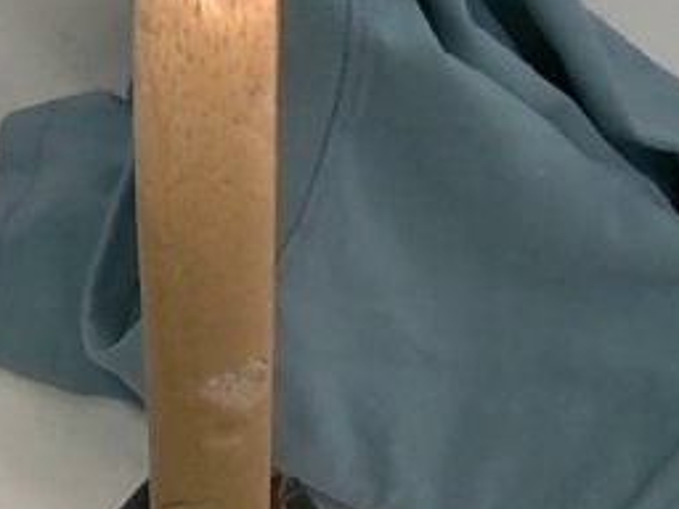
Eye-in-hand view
1. Does the point at (x=83, y=38) sit beyond the 30 cm mark from the camera? Yes or no?
Yes
2. What distance is the point at (x=513, y=367) from the camera at?
36.4 cm
3. The point at (x=33, y=3) — depth?
48.8 cm
